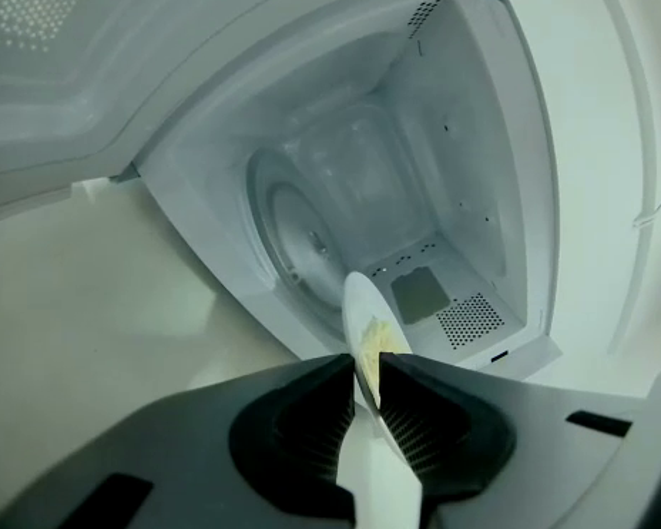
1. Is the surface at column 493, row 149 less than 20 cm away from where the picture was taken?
yes
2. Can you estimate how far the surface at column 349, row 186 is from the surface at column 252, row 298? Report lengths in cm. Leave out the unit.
26
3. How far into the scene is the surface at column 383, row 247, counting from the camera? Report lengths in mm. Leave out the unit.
403
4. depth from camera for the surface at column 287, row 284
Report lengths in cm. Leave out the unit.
17
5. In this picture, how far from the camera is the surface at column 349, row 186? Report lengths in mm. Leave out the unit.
351
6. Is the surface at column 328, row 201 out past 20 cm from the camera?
yes
